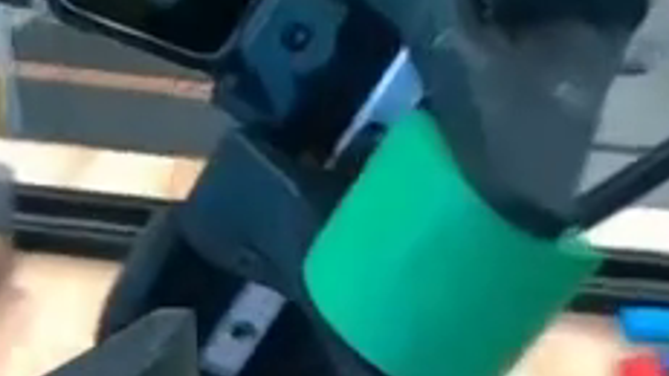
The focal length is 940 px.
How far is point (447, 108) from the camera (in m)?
0.139
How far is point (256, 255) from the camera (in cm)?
19.5
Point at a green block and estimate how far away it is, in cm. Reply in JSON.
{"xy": [430, 258], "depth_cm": 13.3}
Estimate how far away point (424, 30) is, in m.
0.156
